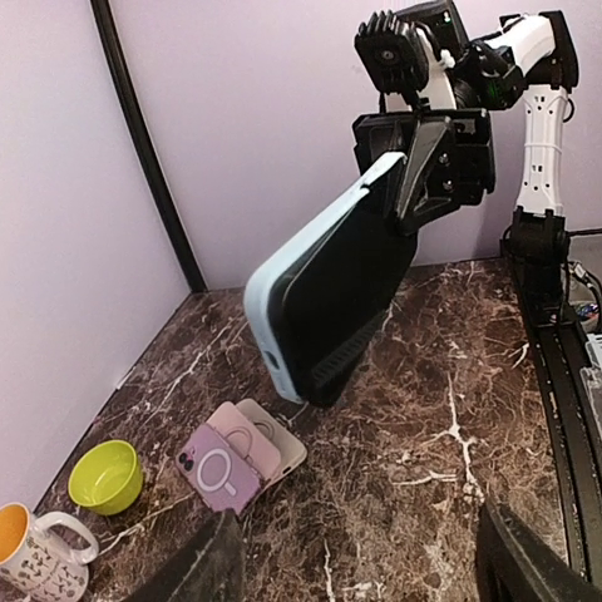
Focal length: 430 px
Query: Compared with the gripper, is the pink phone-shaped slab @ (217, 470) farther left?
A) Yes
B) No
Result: A)
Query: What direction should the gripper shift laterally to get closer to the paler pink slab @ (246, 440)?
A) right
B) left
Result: B)
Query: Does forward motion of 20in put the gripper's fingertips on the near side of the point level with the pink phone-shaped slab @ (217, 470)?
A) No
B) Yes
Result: A)
